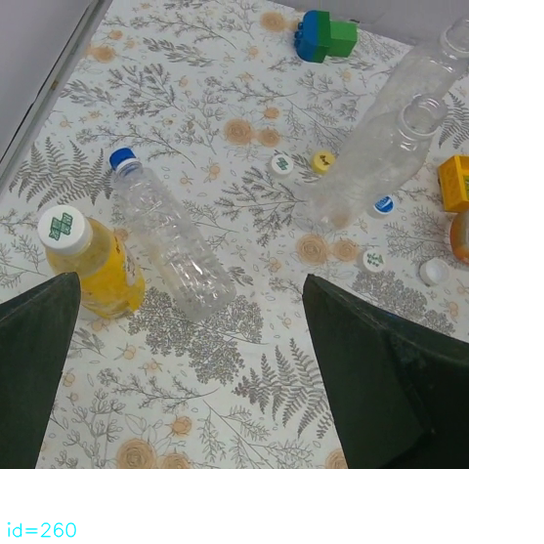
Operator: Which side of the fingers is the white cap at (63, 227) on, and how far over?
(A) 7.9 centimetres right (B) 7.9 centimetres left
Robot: B
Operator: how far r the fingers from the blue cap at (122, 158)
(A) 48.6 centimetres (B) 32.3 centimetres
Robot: B
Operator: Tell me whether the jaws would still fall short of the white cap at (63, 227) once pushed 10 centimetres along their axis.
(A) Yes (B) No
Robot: B
